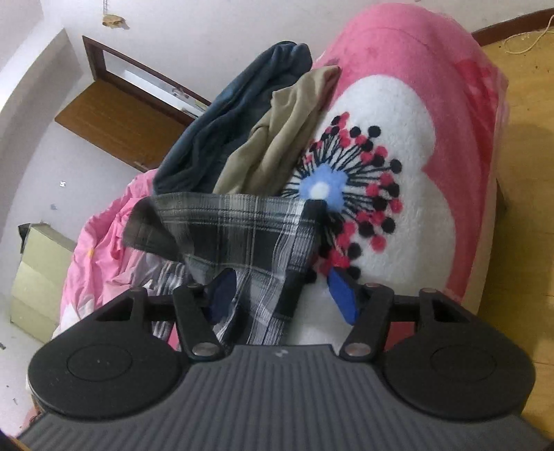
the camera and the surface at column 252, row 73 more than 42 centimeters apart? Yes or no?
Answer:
no
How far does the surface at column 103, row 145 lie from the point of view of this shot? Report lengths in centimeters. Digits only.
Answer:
196.0
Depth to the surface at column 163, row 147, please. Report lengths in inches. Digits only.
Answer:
92.1
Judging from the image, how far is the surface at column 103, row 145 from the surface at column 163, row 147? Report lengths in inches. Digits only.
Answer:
25.2
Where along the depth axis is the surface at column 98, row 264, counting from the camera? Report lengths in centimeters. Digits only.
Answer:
71.3
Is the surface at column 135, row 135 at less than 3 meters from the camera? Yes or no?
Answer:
yes
